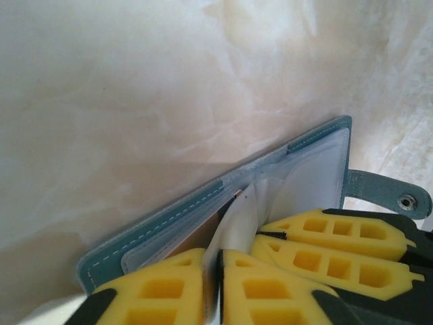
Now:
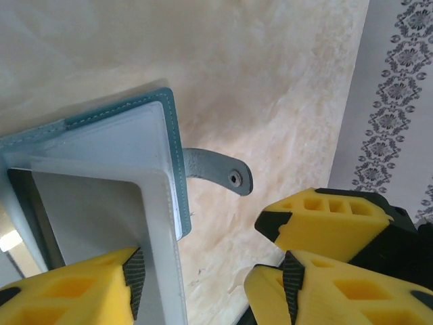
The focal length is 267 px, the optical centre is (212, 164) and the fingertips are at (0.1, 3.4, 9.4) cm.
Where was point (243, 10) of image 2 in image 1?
[385, 57]
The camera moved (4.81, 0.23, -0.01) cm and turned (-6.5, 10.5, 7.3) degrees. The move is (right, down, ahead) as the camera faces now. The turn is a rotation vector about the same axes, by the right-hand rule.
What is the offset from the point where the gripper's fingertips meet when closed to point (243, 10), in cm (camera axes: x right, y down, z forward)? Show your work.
Same point in image 1: (385, 57)
Lens distortion: small
Without the rotation = (385, 57) rotated by (6.5, -10.5, -7.3) degrees = (314, 14)
Disparity in x = 314 - 243 = 71 px
Pixels from centre = 314 - 212 = 102 px
Depth = (focal length × move right - pixels from centre × move ahead) / disparity = (267 × 4.81 - 102 × (-0.01)) / 71 = (1284.27 - (-1.02)) / 71 = 1285.29 / 71 = 18.1 cm
Right of the camera ≈ 2.2 cm
Down from the camera ≈ -10.6 cm
From the fingertips = (right, down, depth) - fingertips = (2.2, -10.6, 18.1) - (0.1, 3.4, 9.4) = (2.1, -14.0, 8.7) cm
Would the fingertips close on that exact spot? no
